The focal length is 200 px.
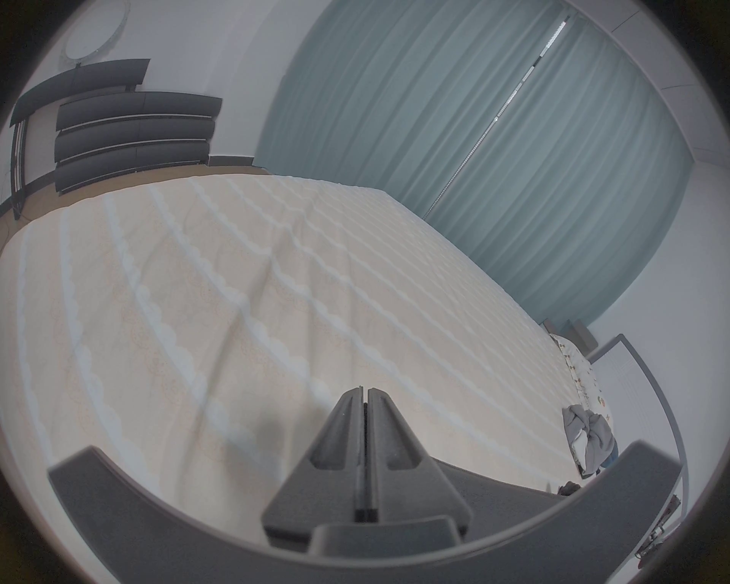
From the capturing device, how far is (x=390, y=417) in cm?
7.0

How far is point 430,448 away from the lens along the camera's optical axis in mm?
169

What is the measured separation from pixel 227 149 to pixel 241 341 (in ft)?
6.98

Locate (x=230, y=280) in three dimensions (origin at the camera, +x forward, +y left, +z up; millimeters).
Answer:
(193, 149, 13)

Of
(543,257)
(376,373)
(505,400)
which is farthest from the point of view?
(543,257)

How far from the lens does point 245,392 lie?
0.13 m

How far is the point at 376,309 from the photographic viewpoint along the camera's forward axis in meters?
0.28

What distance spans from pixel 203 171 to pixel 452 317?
1.86 meters

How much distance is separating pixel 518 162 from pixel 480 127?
0.33m

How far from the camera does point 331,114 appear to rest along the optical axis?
1.25 m

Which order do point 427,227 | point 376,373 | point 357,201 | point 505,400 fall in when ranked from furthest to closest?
point 427,227, point 357,201, point 505,400, point 376,373

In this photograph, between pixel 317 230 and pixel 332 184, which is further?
pixel 332 184

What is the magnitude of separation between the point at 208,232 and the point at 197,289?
106mm

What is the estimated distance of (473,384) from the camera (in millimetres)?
277

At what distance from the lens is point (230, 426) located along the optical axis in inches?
4.26

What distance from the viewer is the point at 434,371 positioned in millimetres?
256

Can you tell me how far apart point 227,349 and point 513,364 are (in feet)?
1.85

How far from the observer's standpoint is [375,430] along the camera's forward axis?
6.2 centimetres

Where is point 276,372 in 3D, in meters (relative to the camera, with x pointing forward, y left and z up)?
(0.156, 0.076, -0.070)

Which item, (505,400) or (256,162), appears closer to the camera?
(505,400)

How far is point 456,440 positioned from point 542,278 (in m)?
1.54

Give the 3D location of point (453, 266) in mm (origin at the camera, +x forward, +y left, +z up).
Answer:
(683, -324, 94)

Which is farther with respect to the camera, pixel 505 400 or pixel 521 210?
pixel 521 210
